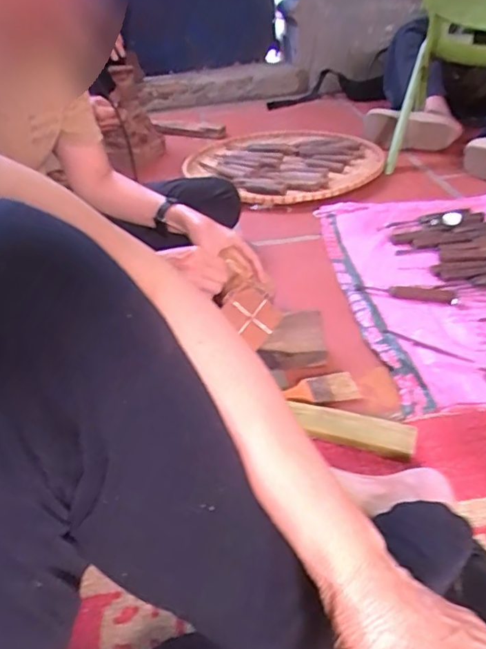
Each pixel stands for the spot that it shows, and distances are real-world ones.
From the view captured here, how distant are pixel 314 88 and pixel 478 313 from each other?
118.1cm

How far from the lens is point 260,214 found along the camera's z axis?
3.845 feet

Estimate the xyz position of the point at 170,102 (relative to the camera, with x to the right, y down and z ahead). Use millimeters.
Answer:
(-238, -729, 1774)

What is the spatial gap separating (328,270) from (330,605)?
0.71m

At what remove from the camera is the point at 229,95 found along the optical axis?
173.7 centimetres

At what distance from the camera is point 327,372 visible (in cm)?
75.1

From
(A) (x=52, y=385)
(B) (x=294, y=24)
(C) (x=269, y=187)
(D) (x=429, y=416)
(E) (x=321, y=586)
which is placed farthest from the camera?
(B) (x=294, y=24)

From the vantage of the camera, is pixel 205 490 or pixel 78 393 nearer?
pixel 78 393

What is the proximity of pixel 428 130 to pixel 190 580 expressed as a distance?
54.16 inches

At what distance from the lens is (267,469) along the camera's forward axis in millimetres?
305

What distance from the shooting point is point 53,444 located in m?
0.20

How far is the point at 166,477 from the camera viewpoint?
0.24 m

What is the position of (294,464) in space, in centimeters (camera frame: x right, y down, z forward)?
(2.9, 8.1, 31.0)

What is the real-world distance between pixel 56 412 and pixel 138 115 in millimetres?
1277

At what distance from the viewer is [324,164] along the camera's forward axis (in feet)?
4.33

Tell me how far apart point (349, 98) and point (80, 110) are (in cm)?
106.0

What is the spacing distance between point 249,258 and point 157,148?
2.478 feet

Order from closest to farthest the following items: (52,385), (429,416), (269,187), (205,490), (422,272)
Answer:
(52,385), (205,490), (429,416), (422,272), (269,187)

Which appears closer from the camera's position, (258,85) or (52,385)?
(52,385)

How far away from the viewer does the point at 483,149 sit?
3.853 ft

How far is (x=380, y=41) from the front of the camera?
157.5 cm

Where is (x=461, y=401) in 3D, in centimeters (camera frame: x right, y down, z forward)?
(27.8, 9.8, 69.0)
